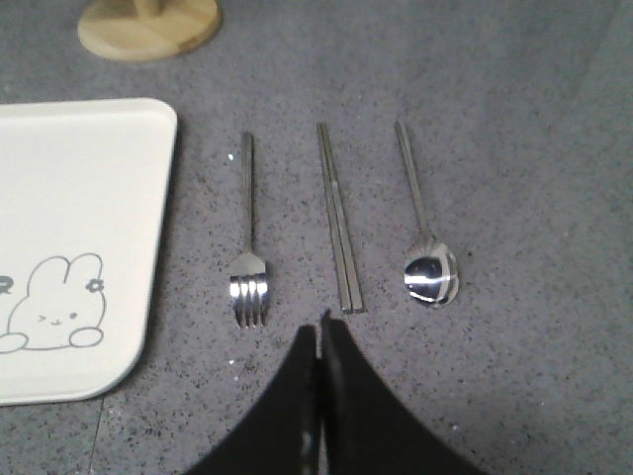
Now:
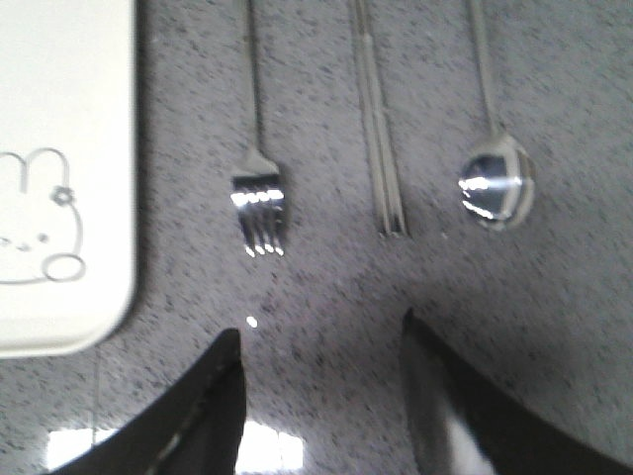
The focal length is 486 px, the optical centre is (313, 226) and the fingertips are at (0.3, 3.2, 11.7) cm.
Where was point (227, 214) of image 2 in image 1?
[223, 297]
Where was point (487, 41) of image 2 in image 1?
[418, 183]
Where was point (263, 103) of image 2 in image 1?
[257, 223]
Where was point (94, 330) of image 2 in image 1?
[104, 380]
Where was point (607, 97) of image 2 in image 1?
[510, 219]
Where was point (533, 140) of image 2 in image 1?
[457, 246]
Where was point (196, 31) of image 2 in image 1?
[212, 181]
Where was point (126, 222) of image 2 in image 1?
[143, 299]
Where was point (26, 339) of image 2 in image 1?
[44, 390]
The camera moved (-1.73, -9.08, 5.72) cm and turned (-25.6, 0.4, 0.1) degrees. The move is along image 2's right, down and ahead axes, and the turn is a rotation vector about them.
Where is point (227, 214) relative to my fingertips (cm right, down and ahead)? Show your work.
Match in image 1: (223, 297)
Lens distortion: small
With the camera's turn undone = (223, 297) rotated by (25.6, -0.4, -0.1) degrees = (216, 75)
Disparity in y = 75 − 214 = -139 px
Pixels from centre = 75 − 226 = -151 px
Depth = (focal length × move down − pixels from centre × move ahead) / disparity = (486 × (-9.08) − (-151) × 5.72) / (-139) = (-4412.88 − (-863.72)) / (-139) = -3549.16 / (-139) = 25.5 cm
Right of the camera = (x − centre x) × depth / focal length = (227 − 313) × 25.5 / 486 = -4.5 cm
Down from the camera = (y − centre y) × depth / focal length = (214 − 226) × 25.5 / 486 = -0.6 cm
Offset = (right, down, depth) − fingertips = (-4.5, -0.6, 25.5) − (0.3, 3.2, 11.7) = (-4.8, -3.8, 13.8) cm
Between the fingers? no
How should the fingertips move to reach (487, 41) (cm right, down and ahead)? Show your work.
Match in image 1: (418, 183)
Lens distortion: small
With the camera's turn undone = (418, 183) rotated by (25.6, -0.4, -0.1) degrees = (430, -62)
Disparity in y = -62 − 41 = -103 px
Pixels from centre = -62 − 226 = -288 px
Depth = (focal length × move down − pixels from centre × move ahead) / disparity = (486 × (-9.08) − (-288) × 5.72) / (-103) = (-4412.88 − (-1647.36)) / (-103) = -2765.52 / (-103) = 26.8 cm
Right of the camera = (x − centre x) × depth / focal length = (487 − 313) × 26.8 / 486 = 9.6 cm
Down from the camera = (y − centre y) × depth / focal length = (41 − 226) × 26.8 / 486 = -10.2 cm
Offset = (right, down, depth) − fingertips = (9.6, -10.2, 26.8) − (0.3, 3.2, 11.7) = (9.3, -13.4, 15.1) cm
Between the fingers? no
